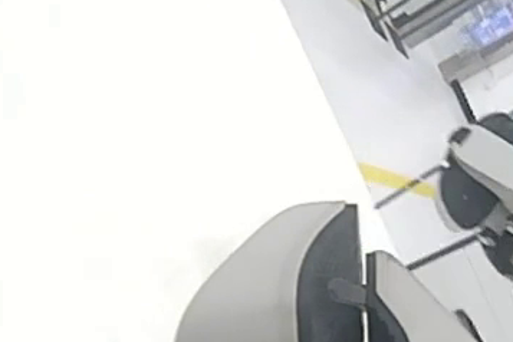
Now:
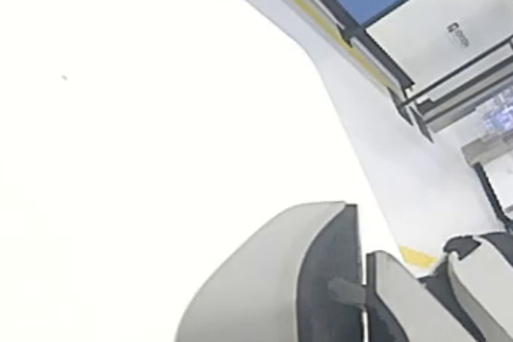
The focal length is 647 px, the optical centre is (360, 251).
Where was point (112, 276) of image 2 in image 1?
[42, 224]
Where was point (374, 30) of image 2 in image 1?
out of view
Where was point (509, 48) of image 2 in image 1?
out of view
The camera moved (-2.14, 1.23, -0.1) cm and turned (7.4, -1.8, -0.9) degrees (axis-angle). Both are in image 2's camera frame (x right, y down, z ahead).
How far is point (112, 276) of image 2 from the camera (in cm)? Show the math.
Same point in image 1: (42, 224)
Lens distortion: small
Corrected for the turn = (42, 224) rotated by (-7.4, 1.8, 0.9) degrees = (66, 303)
Disparity in x = 66 - 112 = -46 px
Pixels from centre = 66 - 360 = -294 px
Depth = (focal length * move right - pixels from centre * move ahead) / disparity = (647 * (-2.14) - (-294) * (-0.1)) / (-46) = (-1384.58 - 29.4) / (-46) = -1413.98 / (-46) = 30.7 cm
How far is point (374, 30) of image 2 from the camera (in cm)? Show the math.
Same point in image 1: out of view, so can't triangulate
Depth by eye ≈ 335.7 cm
